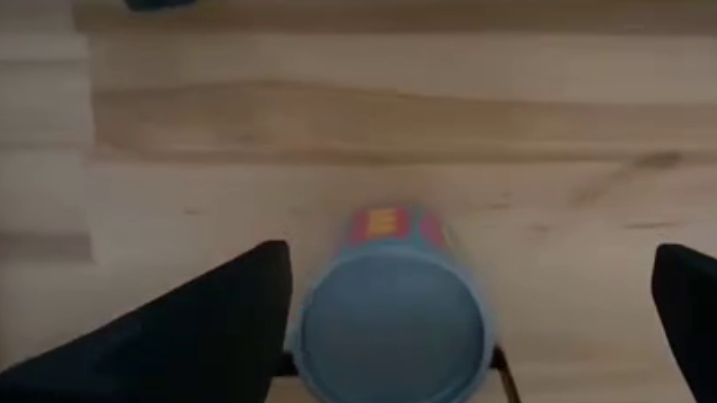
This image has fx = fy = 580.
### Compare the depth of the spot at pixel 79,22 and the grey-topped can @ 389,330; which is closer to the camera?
The grey-topped can @ 389,330

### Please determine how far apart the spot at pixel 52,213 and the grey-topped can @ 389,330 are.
About 14.9 cm

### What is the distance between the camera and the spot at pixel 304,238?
About 23.9 cm

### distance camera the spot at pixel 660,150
About 21.8 cm

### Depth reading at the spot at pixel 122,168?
About 23.8 cm

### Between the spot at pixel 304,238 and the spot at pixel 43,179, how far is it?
About 10.4 cm

